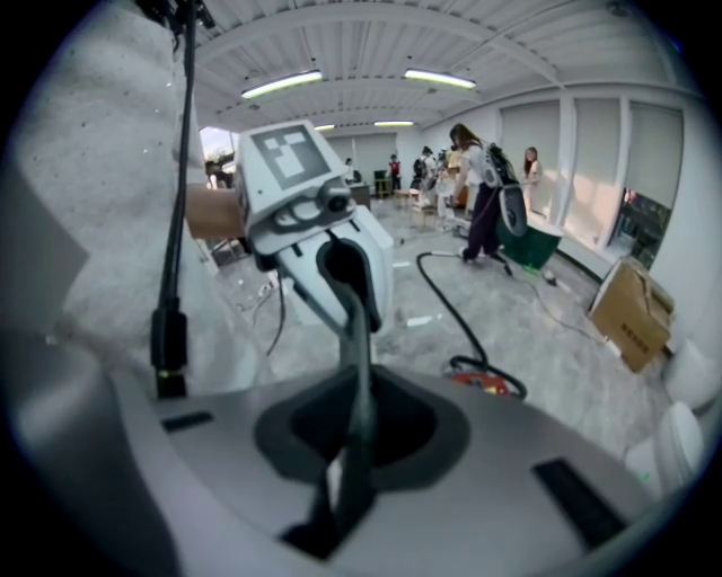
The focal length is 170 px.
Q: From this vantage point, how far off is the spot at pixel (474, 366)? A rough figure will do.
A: Maybe 3 feet.
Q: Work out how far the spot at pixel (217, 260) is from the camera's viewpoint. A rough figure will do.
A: 8 feet.
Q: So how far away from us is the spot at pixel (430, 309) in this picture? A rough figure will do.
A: Roughly 4 feet.
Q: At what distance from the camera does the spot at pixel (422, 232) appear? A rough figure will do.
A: 9 feet, roughly.
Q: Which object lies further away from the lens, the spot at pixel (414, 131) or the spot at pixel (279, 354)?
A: That's the spot at pixel (414, 131).
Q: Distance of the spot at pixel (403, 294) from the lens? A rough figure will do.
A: Looks like 5 feet.
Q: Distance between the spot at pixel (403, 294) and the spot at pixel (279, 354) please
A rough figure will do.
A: Straight line: 4 feet.
